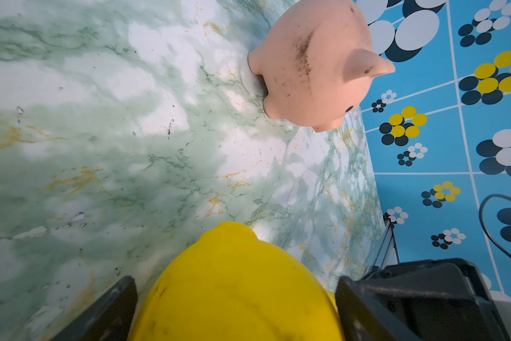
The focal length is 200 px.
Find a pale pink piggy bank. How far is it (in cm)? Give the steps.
Pixel: (315, 60)
Opposite edges: (275, 23), (357, 105)
Apparent span = √((357 - 275)² + (105 - 23)²) = 116 px
Real span ≈ 10.5 cm
Distance = focal length · real span / apparent span = 200 · 10.5 / 116 = 18.1 cm
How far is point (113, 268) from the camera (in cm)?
10.9
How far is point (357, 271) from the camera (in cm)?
34.9
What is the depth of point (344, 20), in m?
0.162
